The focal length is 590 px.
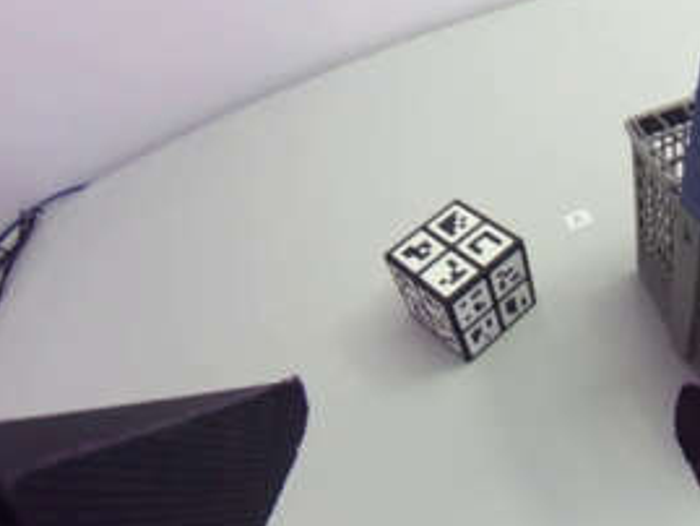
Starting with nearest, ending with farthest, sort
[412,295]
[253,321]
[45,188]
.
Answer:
1. [412,295]
2. [253,321]
3. [45,188]

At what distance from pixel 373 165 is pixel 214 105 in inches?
11.16

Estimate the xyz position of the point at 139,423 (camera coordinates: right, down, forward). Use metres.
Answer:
(-0.027, 0.020, 0.069)

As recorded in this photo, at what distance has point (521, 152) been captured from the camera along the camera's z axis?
46.4 centimetres

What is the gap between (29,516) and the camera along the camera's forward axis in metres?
0.048

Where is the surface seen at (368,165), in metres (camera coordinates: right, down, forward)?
(0.015, -0.087, 0.524)

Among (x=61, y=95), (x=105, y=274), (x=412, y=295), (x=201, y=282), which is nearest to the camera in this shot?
(x=412, y=295)

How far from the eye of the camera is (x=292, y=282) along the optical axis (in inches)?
17.98

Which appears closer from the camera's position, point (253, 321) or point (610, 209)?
point (610, 209)

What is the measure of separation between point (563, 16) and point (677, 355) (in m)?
0.458

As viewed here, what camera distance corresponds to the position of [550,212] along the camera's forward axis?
410mm

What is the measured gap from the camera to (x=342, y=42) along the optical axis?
0.677 meters

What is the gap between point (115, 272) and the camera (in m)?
0.562

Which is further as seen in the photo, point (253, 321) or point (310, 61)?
point (310, 61)

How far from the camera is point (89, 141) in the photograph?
2.284 ft

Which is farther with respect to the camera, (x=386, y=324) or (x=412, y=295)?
(x=386, y=324)

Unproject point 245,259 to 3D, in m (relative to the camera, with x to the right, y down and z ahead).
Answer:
(-0.089, -0.003, 0.498)

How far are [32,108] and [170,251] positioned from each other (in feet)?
1.007

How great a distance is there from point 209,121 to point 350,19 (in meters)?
0.213

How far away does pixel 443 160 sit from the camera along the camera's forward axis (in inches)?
19.37

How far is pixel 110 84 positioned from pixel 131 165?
4.12 inches

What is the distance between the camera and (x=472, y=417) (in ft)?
1.072

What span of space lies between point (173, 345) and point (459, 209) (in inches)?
10.07
